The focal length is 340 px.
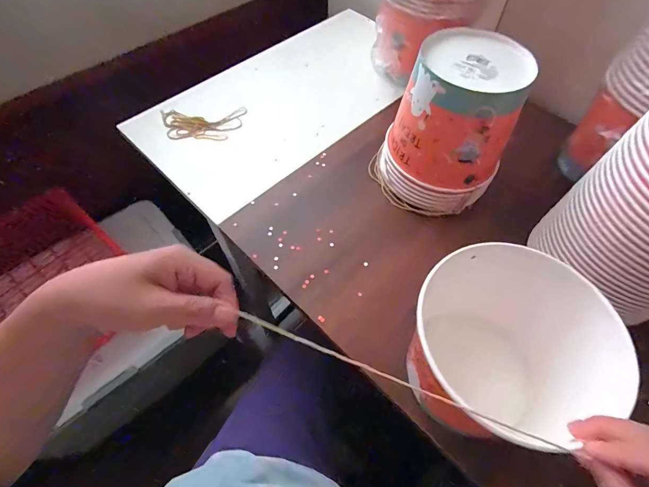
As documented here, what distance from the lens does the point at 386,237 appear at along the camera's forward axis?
0.477 metres

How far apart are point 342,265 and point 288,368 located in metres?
0.235

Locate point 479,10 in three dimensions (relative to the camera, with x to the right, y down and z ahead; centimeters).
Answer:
(23.9, -35.8, 52.1)

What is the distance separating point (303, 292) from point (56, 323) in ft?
0.796

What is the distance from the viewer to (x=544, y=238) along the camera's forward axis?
17.29 inches

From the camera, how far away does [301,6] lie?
1048mm

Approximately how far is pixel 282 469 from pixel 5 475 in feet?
0.946

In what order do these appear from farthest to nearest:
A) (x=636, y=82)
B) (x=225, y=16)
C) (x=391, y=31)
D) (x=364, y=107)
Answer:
(x=225, y=16) > (x=364, y=107) > (x=391, y=31) > (x=636, y=82)

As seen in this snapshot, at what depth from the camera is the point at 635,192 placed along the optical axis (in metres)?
0.335

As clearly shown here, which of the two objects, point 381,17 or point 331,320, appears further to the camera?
point 381,17

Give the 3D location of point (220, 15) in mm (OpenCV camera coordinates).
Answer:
(-273, -601, 912)

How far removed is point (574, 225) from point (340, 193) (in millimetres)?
302

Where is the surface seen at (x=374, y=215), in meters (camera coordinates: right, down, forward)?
(0.073, -0.040, 0.494)

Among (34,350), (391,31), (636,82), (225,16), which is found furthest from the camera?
(225,16)

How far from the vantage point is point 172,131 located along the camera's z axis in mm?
582

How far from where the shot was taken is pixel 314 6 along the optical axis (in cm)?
107.0

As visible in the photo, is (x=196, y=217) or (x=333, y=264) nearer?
(x=333, y=264)

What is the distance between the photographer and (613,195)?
35.6 centimetres

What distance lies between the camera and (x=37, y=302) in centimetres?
25.5

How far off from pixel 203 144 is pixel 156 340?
0.485 meters

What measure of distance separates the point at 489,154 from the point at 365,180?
179 millimetres

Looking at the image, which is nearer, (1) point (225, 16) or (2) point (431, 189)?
(2) point (431, 189)

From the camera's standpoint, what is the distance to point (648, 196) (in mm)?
324
